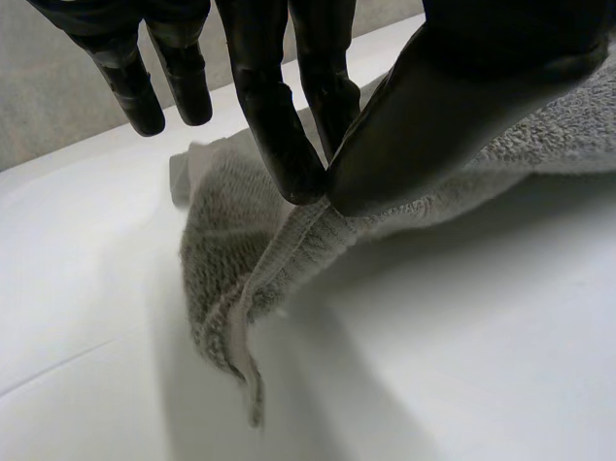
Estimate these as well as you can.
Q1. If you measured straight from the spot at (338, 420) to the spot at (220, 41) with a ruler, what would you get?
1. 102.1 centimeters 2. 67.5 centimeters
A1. 2

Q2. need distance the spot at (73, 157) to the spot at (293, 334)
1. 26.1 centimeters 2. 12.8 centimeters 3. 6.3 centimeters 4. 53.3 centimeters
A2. 4

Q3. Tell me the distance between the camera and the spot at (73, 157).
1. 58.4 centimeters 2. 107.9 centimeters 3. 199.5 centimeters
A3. 1

